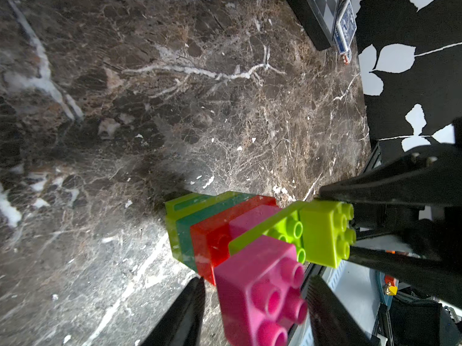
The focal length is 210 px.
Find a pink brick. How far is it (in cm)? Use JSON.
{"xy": [259, 278], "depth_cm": 7.5}
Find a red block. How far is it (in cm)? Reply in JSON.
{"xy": [210, 231], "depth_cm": 12.4}
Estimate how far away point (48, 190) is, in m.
0.138
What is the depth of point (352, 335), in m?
0.063
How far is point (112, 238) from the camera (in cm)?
16.5
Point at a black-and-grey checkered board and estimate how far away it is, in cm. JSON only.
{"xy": [330, 8], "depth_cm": 36.4}
